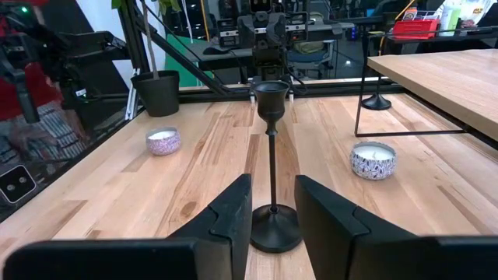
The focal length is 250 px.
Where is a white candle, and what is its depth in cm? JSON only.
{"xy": [374, 152], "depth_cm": 37.1}
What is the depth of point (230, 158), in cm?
44.6
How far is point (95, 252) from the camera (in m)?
0.034
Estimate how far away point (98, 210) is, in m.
0.344
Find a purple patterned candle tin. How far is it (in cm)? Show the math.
Location: (161, 137)
Edge pixels: (146, 144), (180, 138)
Size in the image = √((180 − 146)² + (144 − 138)²) = 35 px
True size ≈ 6.1 cm
Depth = focal length × true size / size in the image = 250 × 6.1 / 35 = 43.6 cm
